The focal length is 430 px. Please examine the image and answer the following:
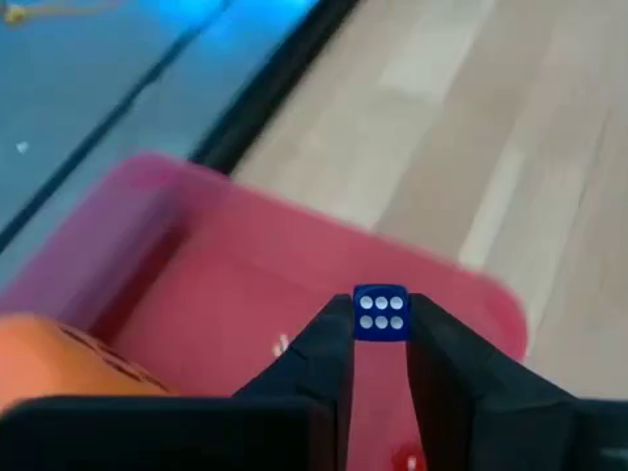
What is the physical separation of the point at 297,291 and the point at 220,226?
0.055m

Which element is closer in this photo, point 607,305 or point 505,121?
point 607,305

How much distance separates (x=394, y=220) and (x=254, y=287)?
0.084m

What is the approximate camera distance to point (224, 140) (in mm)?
269

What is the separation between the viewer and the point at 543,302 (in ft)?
0.641

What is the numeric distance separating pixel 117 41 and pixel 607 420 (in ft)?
7.886

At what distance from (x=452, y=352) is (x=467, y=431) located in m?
0.015

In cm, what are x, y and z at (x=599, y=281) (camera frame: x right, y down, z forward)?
(13.7, 2.2, 19.5)

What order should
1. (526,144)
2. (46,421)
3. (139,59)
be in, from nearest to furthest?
(46,421)
(526,144)
(139,59)

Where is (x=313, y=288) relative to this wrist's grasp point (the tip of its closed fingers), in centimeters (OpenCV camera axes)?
(-1.5, 0.7, 10.7)

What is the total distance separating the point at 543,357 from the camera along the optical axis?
18.3 centimetres

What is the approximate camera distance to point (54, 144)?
1715 mm

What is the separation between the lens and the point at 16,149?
1.739 metres

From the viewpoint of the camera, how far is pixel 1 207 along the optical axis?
158.2 cm

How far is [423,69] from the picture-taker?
0.949 ft

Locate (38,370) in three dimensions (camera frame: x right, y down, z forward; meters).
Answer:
(-0.082, 0.041, 0.128)

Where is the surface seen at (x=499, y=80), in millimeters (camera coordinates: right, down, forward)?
(122, -102, 273)

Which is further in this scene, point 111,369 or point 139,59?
point 139,59

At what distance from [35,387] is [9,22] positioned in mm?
2901

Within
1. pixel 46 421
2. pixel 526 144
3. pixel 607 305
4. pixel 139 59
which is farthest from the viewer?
pixel 139 59

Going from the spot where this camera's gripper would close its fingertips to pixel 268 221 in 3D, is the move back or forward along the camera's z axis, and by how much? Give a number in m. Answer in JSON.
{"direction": "forward", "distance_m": 0.103}

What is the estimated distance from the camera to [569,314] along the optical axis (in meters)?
0.190

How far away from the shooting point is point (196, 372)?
0.202m

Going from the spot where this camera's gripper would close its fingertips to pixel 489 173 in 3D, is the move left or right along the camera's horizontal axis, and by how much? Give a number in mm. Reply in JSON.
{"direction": "right", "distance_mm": 86}

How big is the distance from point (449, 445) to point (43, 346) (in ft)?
0.413

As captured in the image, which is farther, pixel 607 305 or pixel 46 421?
pixel 607 305

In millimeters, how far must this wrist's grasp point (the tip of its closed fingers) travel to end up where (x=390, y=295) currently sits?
15
